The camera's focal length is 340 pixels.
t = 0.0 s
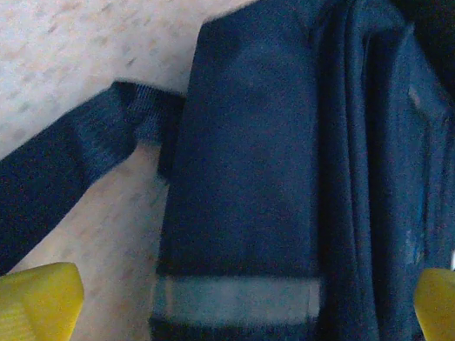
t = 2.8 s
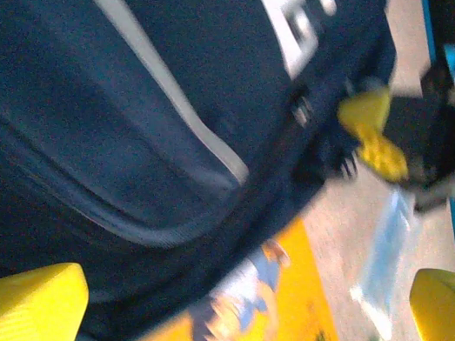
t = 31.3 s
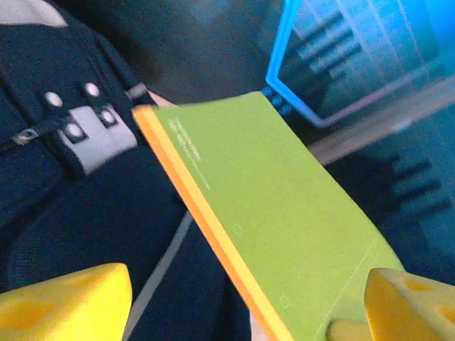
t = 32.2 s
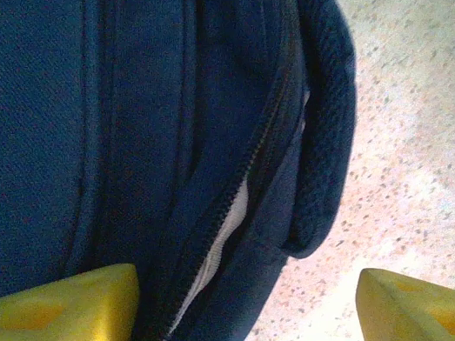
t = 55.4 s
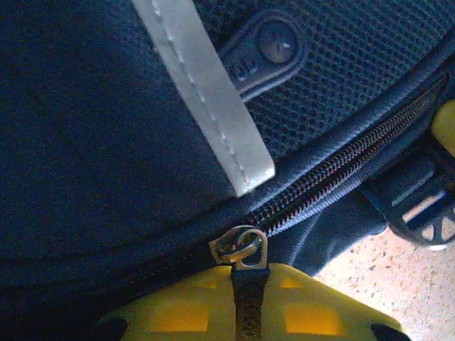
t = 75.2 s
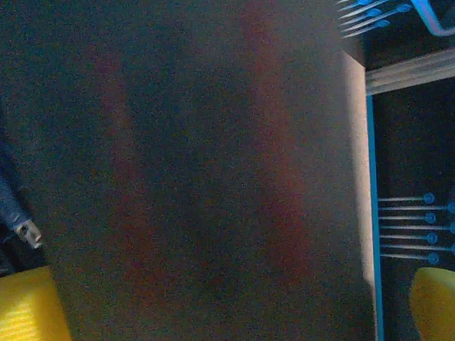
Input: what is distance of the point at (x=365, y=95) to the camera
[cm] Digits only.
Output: 68.4
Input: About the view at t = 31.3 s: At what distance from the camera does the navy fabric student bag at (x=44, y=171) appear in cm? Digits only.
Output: 27.3
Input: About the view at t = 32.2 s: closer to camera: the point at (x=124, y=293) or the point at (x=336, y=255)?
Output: point at (x=124, y=293)
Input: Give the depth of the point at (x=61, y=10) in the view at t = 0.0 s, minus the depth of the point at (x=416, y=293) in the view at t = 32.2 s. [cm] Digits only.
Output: 6.1
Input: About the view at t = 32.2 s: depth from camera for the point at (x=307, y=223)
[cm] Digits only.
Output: 12.0
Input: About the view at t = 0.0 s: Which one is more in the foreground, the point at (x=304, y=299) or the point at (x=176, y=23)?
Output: point at (x=304, y=299)
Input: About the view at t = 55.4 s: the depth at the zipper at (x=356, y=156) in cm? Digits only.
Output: 10.4
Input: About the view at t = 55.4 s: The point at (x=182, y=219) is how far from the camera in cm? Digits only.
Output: 8.6
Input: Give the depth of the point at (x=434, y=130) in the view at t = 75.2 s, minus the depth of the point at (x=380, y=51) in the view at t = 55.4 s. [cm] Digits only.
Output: 54.6
